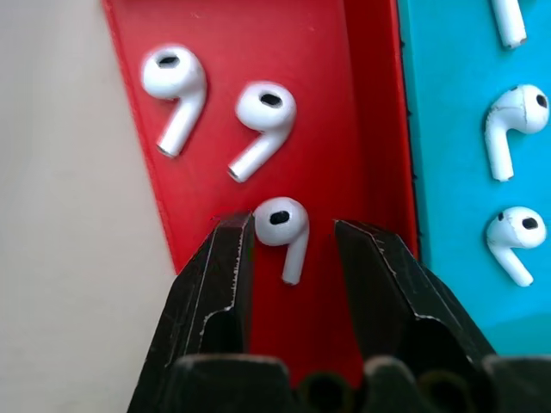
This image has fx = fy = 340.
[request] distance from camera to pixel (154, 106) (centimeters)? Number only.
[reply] 10.2
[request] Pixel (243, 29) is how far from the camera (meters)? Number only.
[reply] 0.103
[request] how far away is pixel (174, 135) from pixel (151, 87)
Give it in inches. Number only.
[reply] 0.6
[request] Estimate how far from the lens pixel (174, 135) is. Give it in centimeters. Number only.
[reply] 10.0
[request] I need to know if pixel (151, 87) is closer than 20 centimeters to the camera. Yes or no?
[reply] Yes
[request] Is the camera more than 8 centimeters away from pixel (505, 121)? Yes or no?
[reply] Yes
